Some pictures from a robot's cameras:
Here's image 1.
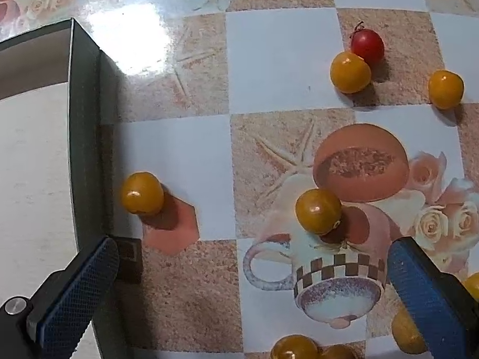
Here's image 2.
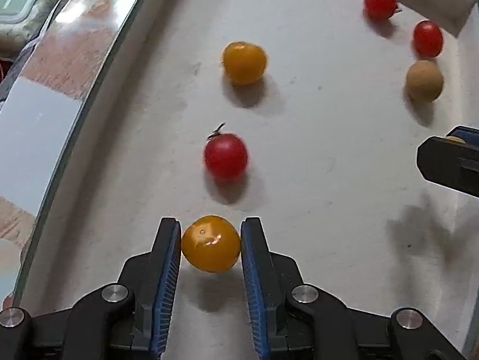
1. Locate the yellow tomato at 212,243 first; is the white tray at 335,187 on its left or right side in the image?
right
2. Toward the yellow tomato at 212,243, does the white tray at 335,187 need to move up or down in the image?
down
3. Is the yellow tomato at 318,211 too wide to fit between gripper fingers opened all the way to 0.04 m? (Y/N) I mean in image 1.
N
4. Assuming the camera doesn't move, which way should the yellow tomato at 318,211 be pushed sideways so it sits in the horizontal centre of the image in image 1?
left
